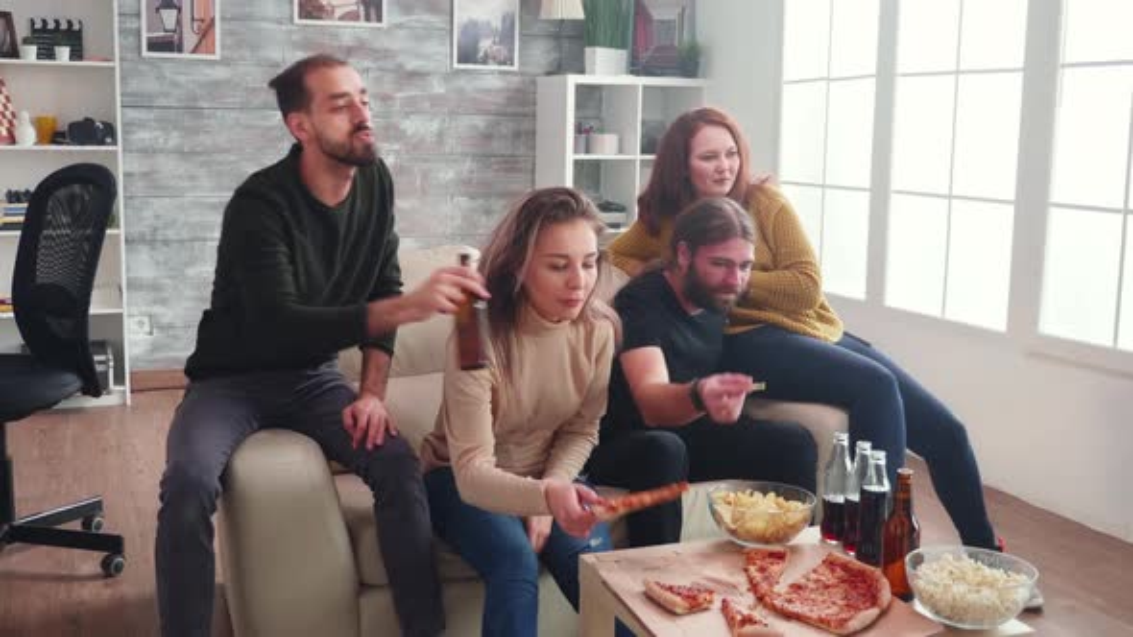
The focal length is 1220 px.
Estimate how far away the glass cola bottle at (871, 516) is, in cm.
216.2
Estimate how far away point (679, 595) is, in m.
1.91
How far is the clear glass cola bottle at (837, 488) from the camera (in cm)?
227.9
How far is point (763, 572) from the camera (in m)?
2.05
